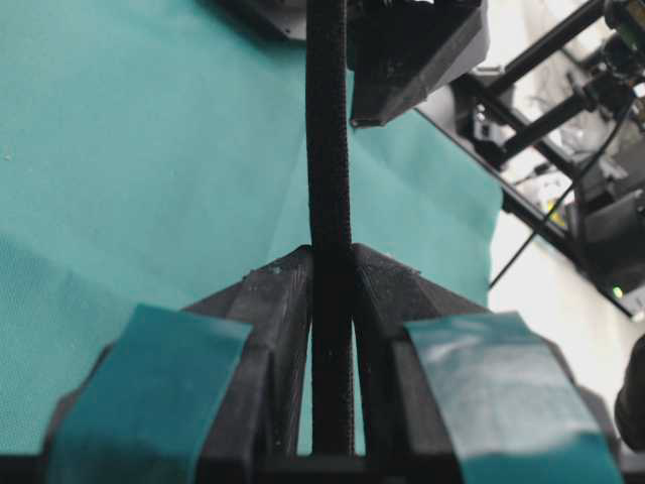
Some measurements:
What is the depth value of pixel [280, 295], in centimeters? 10.9 cm
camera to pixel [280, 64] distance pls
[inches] 21.7 in
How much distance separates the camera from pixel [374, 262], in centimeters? 13.0 cm
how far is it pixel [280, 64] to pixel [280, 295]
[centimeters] 46.9 cm
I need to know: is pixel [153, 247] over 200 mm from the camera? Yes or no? Yes
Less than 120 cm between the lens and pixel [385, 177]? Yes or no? Yes
